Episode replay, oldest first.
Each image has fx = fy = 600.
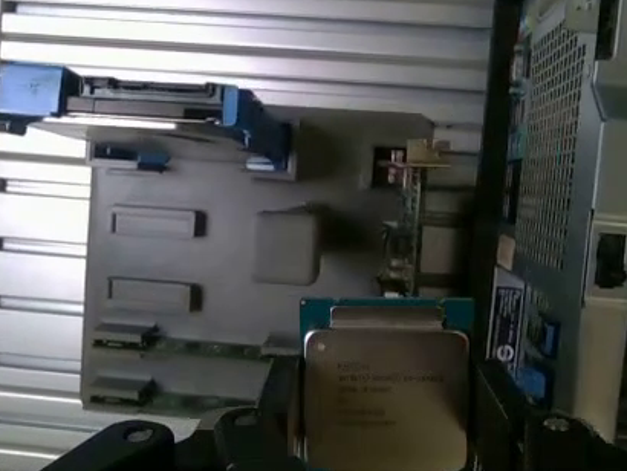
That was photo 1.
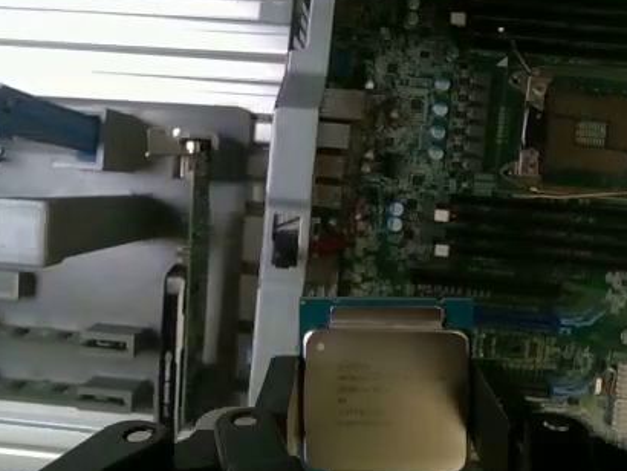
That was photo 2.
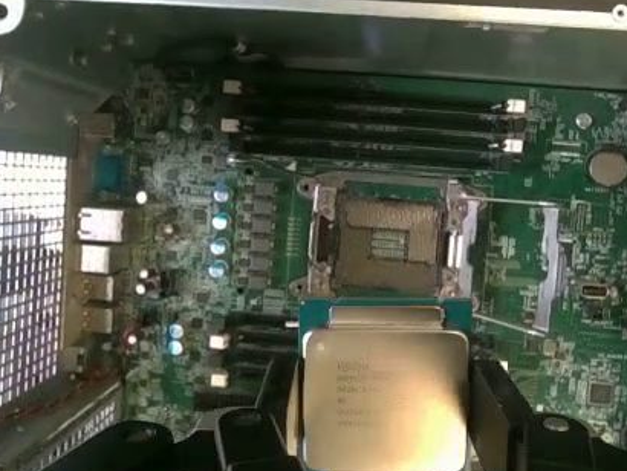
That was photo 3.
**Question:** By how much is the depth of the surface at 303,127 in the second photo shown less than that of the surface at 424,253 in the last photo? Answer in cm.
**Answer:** 10.5

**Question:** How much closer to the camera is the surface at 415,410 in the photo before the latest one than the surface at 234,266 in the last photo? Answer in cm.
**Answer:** 20.2

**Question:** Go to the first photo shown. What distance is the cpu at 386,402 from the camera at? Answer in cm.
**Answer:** 14.2

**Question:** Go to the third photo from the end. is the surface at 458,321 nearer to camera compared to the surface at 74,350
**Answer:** Yes.

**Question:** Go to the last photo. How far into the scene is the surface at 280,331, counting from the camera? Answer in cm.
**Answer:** 33.5

